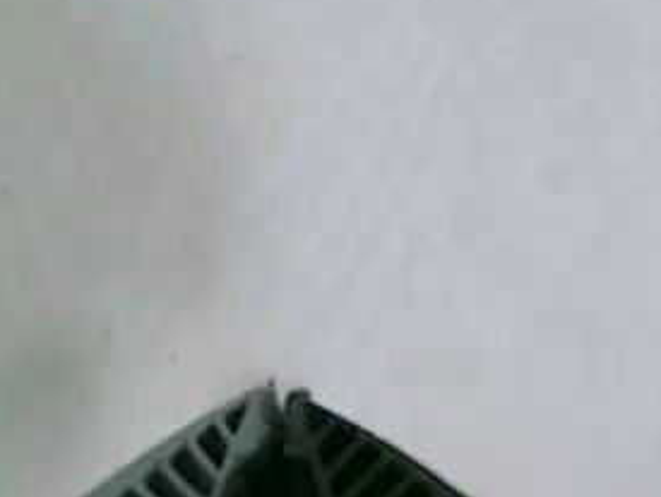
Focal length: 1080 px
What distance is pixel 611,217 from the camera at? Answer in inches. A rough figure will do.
approximately 6 in
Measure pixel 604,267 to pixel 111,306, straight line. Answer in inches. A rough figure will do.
approximately 3 in
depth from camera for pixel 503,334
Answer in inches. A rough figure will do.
approximately 6 in
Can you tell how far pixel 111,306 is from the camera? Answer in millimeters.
approximately 141 mm
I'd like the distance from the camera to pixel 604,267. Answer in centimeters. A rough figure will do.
approximately 16 cm
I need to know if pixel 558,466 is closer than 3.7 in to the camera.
nope
